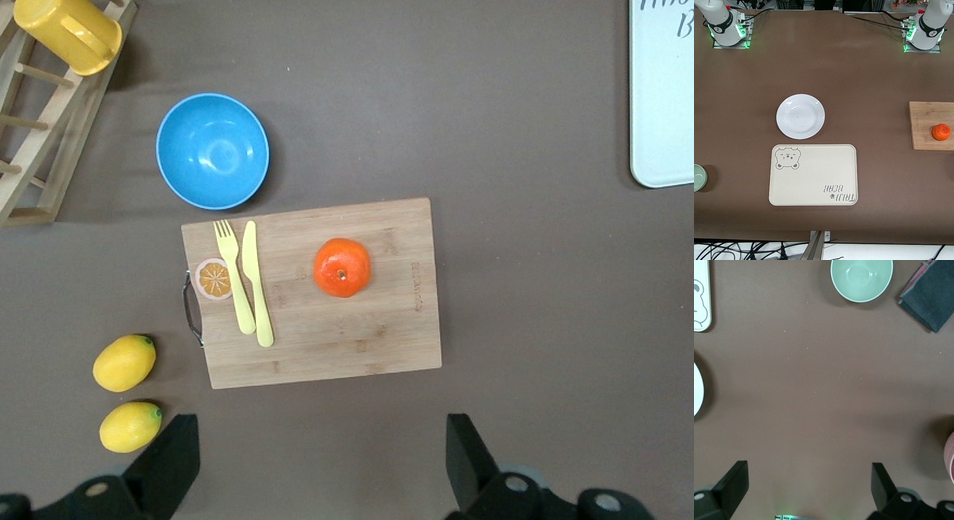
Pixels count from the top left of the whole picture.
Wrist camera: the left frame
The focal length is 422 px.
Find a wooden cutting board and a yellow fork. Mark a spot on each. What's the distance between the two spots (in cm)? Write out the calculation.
Wooden cutting board: pixel (314, 347), depth ≈ 58.1 cm
Yellow fork: pixel (234, 275), depth ≈ 55.9 cm
Offset across the image ≈ 14.5 cm
Depth offset = 58.1 - 55.9 = 2.2 cm
Distance = sqrt(offset across the image^2 + depth offset^2) = sqrt(14.5^2 + 2.2^2) = 14.7 cm
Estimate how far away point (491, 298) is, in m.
0.580
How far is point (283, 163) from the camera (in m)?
0.551
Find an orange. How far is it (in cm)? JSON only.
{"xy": [342, 269], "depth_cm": 50.3}
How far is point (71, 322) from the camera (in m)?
0.595
